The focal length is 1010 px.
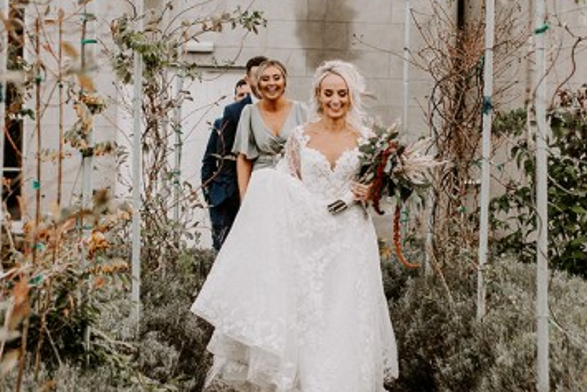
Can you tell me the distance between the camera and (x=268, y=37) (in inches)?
443

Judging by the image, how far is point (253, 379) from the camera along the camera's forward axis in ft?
18.3

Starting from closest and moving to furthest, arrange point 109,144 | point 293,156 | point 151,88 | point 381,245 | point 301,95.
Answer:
point 109,144 → point 293,156 → point 151,88 → point 381,245 → point 301,95

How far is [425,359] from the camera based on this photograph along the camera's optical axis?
6000 mm

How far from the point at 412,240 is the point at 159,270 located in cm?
208

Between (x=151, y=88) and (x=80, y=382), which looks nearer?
(x=80, y=382)

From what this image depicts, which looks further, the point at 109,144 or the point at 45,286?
the point at 109,144

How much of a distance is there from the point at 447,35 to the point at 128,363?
4.21 metres

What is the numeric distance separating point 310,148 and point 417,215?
238cm

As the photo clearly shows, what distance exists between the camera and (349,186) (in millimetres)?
5750

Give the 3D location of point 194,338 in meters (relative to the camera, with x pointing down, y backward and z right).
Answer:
(0.85, -6.09, -0.59)

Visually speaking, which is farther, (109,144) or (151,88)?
(151,88)

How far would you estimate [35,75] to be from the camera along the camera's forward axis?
3.86 m

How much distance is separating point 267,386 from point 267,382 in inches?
1.3

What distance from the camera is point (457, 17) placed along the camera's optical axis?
435 inches

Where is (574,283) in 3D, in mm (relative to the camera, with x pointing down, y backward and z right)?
(544, -6206, 1744)

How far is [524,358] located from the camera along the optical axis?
4.80 m

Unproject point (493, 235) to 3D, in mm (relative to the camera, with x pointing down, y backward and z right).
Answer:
(315, -7955, 1588)

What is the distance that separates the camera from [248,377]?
557 cm

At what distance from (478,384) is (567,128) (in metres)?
2.90

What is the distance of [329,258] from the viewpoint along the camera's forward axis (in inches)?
222

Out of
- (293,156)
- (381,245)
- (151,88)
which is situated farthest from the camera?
(381,245)

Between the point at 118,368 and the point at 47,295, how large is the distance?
2.60ft
